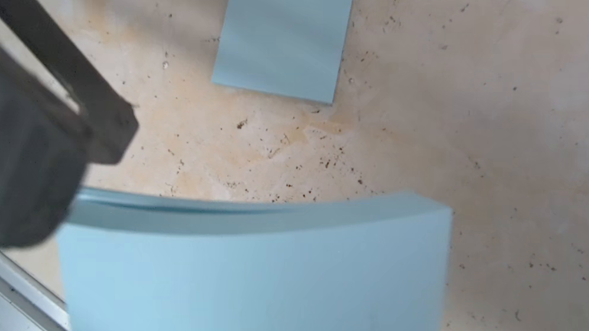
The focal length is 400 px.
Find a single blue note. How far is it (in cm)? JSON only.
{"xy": [285, 32], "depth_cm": 24.2}
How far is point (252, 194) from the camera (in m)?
0.239
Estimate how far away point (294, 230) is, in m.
0.060
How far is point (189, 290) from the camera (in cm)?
6.1
